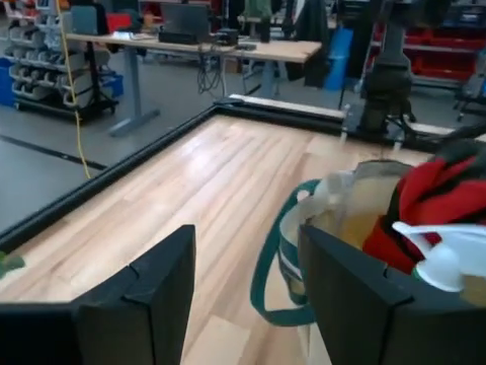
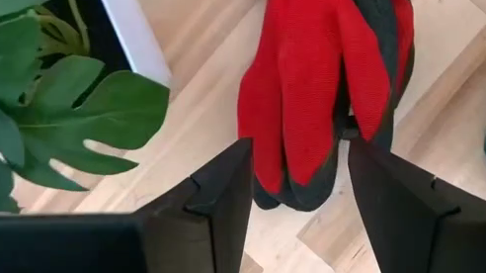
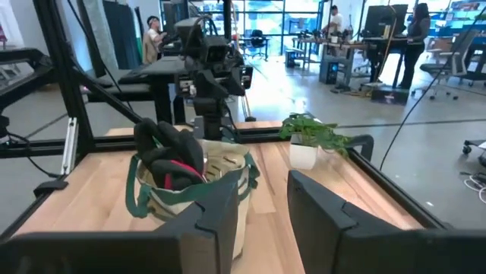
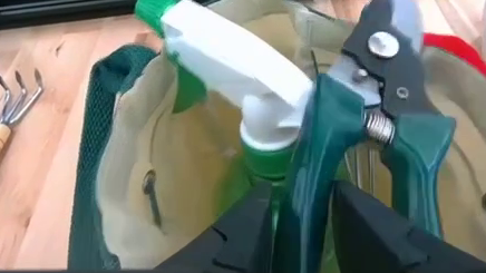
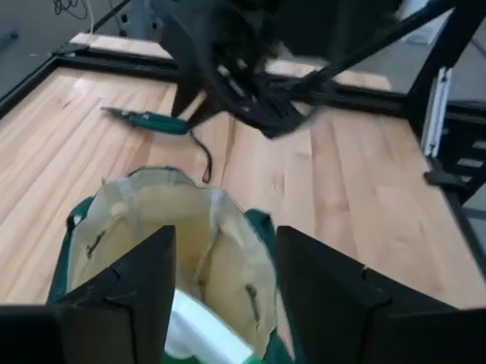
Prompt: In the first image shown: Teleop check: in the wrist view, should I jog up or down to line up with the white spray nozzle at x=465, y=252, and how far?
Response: 0.048 m down.

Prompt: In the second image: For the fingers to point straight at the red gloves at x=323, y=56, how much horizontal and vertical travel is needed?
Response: 0.011 m to the right and 0.025 m up.

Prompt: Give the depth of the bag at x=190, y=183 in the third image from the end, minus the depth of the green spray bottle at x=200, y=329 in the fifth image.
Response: 0.123 m.

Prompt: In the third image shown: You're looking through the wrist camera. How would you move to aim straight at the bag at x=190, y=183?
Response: 0.074 m to the left and 0.103 m down.

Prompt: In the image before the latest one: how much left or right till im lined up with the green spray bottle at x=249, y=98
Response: 0.018 m to the left.

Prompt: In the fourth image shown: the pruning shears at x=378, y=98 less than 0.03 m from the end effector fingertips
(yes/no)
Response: No.

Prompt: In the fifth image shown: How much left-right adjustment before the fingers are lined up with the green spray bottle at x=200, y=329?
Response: 0.009 m to the left.

